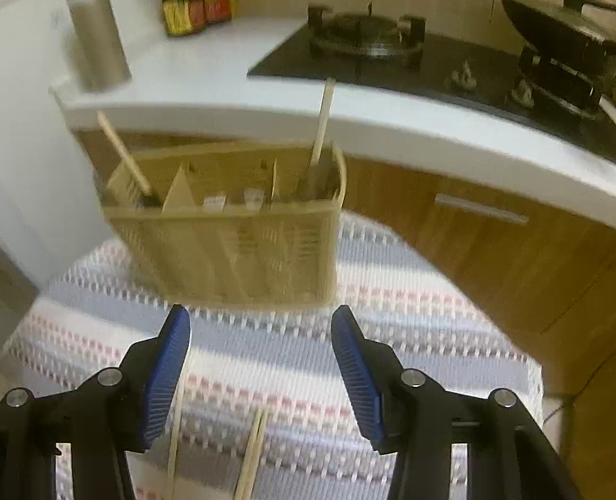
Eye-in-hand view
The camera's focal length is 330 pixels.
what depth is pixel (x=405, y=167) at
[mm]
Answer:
I'd estimate 378 millimeters.
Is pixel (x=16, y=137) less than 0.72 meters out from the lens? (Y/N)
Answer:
Y.
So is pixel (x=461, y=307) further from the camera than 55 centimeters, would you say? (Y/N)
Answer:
N.
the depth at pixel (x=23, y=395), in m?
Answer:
It's about 0.054 meters away.
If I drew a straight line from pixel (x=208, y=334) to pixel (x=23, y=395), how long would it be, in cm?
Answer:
Straight line: 25.9 centimeters.
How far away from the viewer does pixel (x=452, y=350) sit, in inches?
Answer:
Roughly 11.3 inches.
